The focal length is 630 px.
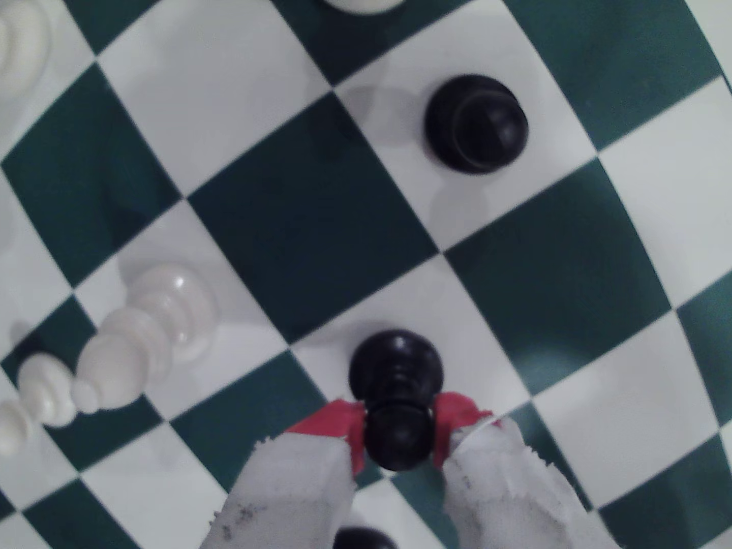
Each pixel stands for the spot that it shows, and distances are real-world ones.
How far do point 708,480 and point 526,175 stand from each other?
0.306ft

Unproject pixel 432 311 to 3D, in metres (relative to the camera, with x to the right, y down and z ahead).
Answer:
(0.013, 0.007, 0.126)

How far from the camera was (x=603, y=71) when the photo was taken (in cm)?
11.0

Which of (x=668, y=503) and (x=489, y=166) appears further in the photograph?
(x=668, y=503)

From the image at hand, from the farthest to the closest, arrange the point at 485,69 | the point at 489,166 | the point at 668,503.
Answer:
the point at 668,503 > the point at 485,69 > the point at 489,166

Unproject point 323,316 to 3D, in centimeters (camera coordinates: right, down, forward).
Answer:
(-0.9, 0.9, 12.8)

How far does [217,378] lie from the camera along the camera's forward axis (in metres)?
0.133

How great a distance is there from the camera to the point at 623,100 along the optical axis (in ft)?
0.364

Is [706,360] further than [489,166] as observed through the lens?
Yes

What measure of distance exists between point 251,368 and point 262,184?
0.130 feet

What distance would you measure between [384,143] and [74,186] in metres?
0.069

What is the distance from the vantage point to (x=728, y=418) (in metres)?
0.127

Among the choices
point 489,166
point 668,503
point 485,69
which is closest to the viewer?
point 489,166

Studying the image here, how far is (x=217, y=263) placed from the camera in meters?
0.126

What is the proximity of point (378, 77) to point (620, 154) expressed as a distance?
0.050m

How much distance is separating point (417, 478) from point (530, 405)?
3.1 centimetres

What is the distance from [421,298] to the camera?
4.92 inches

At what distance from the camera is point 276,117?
118 mm

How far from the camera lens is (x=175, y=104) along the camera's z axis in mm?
118

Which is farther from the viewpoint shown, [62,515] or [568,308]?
[62,515]

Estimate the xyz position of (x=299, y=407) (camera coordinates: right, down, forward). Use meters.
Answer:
(-0.014, 0.029, 0.134)

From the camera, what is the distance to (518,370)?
5.01 inches

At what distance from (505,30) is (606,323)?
2.49 inches
